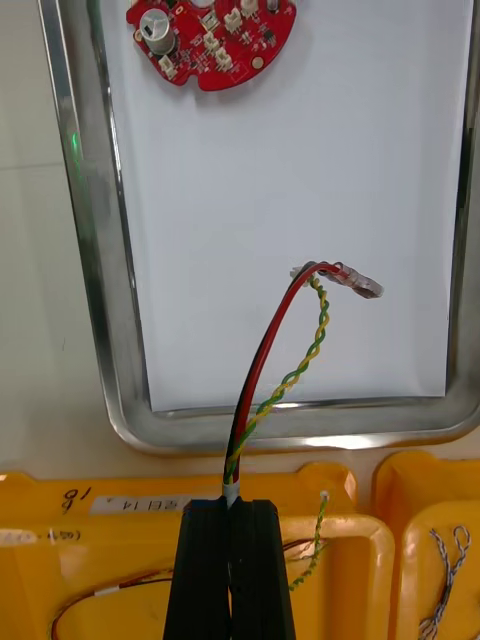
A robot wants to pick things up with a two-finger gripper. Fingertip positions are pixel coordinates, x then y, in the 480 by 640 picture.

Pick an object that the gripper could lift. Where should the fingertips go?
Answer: [[259, 421], [295, 352]]

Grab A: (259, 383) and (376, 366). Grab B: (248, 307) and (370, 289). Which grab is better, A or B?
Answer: B

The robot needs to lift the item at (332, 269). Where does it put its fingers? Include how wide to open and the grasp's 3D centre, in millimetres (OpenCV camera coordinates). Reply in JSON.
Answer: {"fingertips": [[232, 295], [407, 298]], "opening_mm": 84, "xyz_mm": [43, -11, 190]}

